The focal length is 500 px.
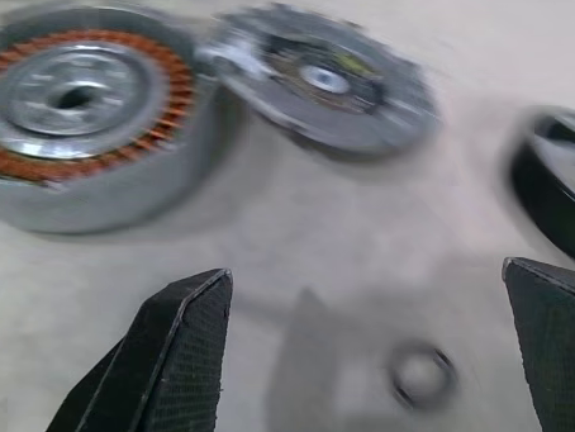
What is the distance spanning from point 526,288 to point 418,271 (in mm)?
64

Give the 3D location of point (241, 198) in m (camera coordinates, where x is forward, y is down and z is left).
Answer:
(0.169, -0.006, 0.015)

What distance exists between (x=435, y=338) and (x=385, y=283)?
0.075 feet

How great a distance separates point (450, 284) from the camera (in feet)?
0.499

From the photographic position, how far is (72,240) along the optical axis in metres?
0.156

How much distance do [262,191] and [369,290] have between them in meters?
0.050

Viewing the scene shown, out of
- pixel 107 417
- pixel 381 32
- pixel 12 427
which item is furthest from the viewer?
pixel 381 32

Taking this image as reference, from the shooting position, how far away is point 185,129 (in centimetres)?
15.9

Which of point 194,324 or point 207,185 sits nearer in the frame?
point 194,324

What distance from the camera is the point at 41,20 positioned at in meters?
0.188

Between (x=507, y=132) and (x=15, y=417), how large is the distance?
188mm

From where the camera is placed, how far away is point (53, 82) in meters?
0.172

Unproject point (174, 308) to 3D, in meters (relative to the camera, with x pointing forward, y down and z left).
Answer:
(0.077, 0.014, 0.017)

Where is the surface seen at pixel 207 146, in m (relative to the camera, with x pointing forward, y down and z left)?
(0.174, -0.024, 0.027)

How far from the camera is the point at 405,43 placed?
22.5 centimetres

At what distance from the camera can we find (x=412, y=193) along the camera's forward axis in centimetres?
17.4

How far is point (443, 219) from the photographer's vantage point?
168 mm

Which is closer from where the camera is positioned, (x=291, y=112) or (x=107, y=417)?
(x=107, y=417)

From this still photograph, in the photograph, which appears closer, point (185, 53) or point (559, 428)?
point (559, 428)

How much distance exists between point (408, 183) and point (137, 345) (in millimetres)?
128

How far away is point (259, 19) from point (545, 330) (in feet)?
0.572

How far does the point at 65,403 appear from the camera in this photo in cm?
6.4

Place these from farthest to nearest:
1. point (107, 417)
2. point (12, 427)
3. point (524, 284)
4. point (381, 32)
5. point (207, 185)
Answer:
point (381, 32), point (207, 185), point (12, 427), point (524, 284), point (107, 417)
